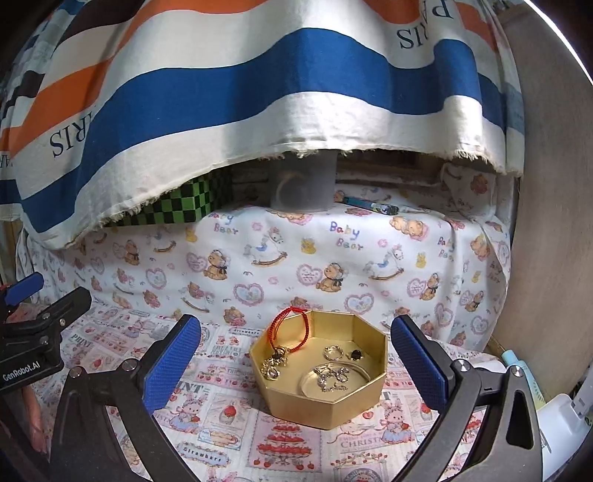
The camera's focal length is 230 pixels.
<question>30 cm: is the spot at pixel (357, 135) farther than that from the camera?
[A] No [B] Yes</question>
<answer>A</answer>
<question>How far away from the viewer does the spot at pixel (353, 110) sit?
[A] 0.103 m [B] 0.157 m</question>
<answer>B</answer>
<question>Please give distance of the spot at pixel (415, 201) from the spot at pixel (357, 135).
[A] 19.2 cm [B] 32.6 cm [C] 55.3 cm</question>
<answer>A</answer>
